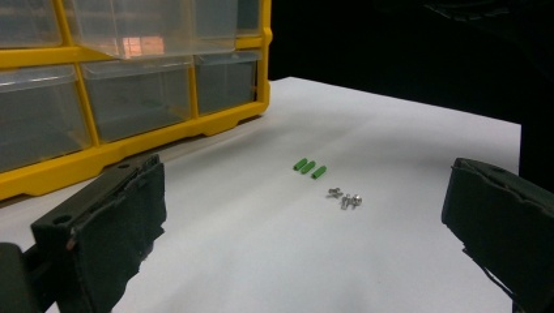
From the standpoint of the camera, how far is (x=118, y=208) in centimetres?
6.9

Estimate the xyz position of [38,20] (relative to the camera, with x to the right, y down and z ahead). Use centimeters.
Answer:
(-18.6, -10.7, 22.0)

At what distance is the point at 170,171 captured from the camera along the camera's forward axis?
294 mm

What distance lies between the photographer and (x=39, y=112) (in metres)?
0.238

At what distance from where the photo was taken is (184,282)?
177mm

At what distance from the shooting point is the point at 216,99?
0.386 metres

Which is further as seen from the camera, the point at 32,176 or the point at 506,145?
the point at 506,145

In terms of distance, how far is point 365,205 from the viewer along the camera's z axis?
0.262 m

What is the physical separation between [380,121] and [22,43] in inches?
17.79

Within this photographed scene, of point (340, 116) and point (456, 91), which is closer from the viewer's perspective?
point (340, 116)

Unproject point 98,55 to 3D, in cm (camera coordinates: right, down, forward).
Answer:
(-16.0, -9.1, 25.4)

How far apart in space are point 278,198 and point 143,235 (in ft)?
0.621

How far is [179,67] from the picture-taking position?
0.314m

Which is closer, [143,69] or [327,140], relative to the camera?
[143,69]

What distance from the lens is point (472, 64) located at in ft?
1.780

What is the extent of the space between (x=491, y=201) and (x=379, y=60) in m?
0.624

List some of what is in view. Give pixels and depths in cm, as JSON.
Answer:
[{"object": "organizer", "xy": [131, 98], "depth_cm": 29.5}]

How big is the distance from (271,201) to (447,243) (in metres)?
0.147
